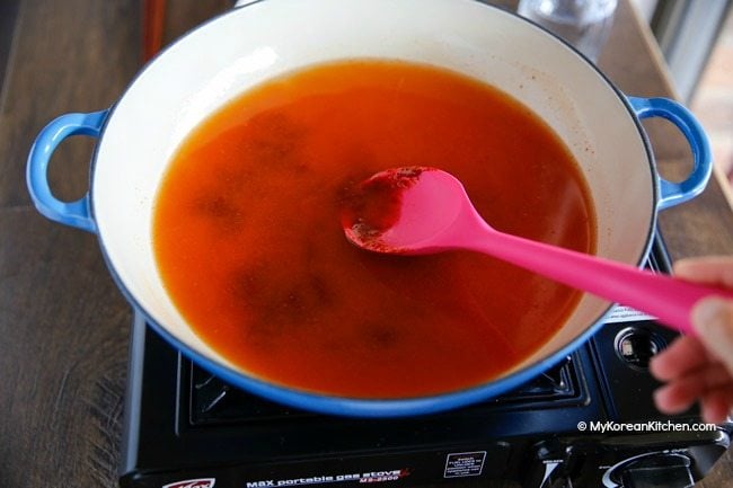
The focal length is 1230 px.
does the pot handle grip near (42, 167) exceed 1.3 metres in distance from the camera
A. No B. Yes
A. No
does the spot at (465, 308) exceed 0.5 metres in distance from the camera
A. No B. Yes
B. Yes
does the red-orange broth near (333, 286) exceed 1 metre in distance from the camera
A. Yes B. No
B. No
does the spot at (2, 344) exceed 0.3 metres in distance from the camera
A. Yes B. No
A. Yes
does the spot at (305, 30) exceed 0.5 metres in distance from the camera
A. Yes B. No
A. Yes
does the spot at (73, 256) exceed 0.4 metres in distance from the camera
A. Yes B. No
A. Yes
